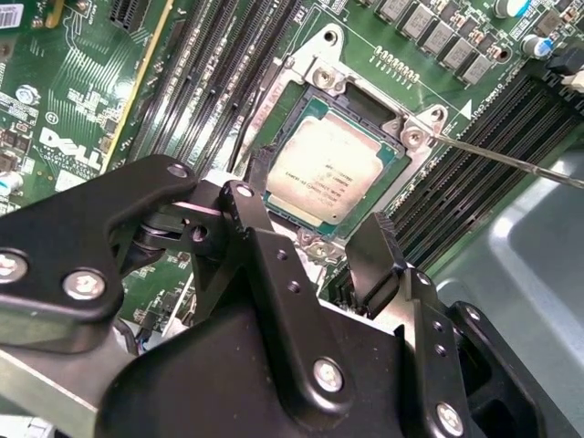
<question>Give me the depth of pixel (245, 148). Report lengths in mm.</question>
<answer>Approx. 159 millimeters.</answer>
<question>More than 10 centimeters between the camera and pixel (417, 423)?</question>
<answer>No.</answer>
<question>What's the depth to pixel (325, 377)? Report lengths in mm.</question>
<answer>Approx. 63 millimeters.</answer>
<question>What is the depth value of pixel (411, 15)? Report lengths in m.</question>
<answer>Approx. 0.128 meters.</answer>
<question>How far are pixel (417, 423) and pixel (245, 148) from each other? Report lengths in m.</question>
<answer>Approx. 0.123 meters.</answer>
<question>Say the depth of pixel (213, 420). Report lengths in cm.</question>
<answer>Approx. 5.4 centimeters.</answer>
